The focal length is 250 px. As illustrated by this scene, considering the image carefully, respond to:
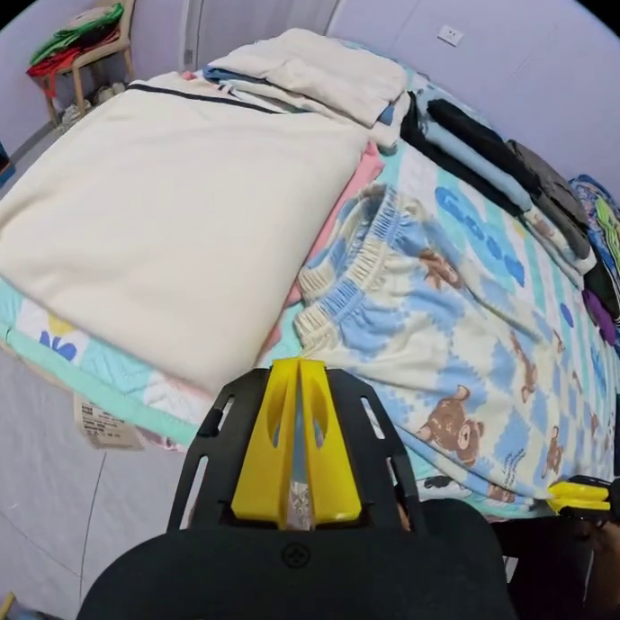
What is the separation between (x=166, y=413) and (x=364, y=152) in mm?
407

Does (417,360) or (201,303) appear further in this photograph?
(417,360)

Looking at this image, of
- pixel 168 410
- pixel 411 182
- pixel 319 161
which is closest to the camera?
pixel 168 410

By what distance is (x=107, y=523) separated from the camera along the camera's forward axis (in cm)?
45.9

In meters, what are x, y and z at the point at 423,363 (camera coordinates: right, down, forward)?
(0.108, 0.047, 0.223)

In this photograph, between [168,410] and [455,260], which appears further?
[455,260]

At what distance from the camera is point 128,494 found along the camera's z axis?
1.740 ft

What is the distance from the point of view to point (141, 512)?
0.517 m

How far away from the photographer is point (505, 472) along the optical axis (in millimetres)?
229

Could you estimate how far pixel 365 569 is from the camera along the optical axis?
0.109ft

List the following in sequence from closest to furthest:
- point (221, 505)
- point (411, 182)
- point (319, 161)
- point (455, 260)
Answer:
1. point (221, 505)
2. point (319, 161)
3. point (455, 260)
4. point (411, 182)

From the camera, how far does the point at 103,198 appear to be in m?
0.145

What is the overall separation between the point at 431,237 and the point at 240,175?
0.709ft

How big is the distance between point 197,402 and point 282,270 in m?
0.124

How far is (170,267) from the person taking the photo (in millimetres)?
138

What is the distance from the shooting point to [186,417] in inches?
6.97

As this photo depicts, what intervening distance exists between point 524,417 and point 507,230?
1.485ft

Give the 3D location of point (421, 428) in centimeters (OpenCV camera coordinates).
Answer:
(11.1, 11.2, 21.4)

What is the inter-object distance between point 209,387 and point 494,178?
2.384ft

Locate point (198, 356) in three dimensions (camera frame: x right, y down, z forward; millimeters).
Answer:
(-63, 25, 132)

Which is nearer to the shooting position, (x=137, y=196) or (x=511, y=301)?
(x=137, y=196)

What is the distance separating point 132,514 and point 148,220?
91.1cm

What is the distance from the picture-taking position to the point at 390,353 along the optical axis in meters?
0.216
